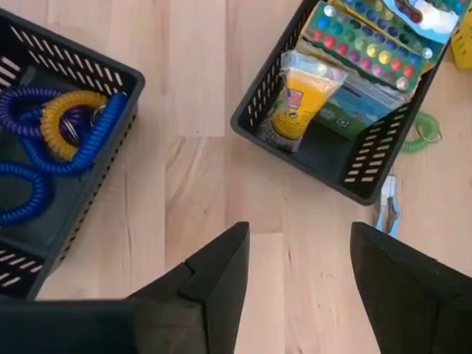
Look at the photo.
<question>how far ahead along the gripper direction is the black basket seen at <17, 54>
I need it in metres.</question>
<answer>0.145</answer>
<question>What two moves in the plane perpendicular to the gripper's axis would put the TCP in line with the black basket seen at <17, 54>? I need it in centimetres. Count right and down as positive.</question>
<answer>(-19.5, -6.0)</answer>
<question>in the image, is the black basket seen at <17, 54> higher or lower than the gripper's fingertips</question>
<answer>higher</answer>
